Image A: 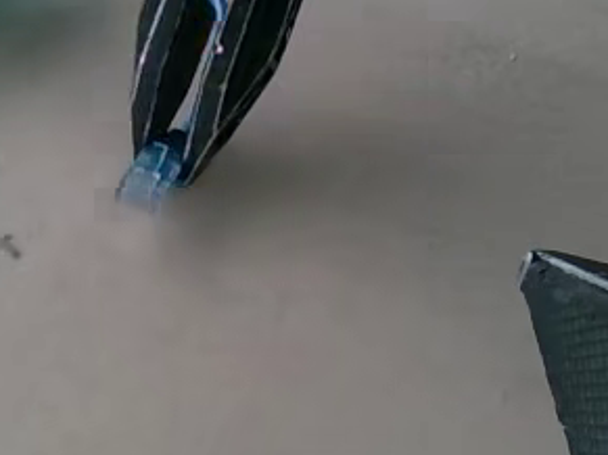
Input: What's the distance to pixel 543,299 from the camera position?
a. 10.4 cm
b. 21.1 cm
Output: a.
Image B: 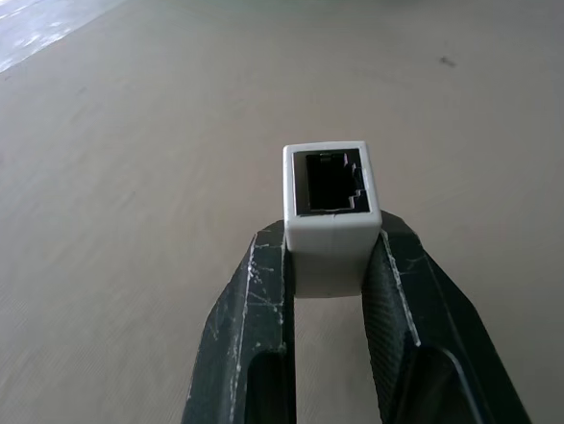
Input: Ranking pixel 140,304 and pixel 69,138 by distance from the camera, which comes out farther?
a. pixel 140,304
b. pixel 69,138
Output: b.
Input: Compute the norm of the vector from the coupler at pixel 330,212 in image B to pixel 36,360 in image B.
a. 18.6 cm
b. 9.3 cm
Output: b.
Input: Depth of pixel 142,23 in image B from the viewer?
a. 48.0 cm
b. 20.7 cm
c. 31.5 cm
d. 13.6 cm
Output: b.
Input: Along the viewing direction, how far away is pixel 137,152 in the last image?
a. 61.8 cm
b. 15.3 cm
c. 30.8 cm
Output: b.
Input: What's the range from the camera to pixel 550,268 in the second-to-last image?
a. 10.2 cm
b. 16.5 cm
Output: a.
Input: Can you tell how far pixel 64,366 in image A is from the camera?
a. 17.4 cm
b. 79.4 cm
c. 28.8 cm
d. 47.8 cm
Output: a.
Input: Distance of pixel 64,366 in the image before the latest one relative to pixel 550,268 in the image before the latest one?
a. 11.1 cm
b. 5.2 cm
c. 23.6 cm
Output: a.
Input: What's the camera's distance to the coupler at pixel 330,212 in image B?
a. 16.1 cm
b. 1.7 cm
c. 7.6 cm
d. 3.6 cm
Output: c.
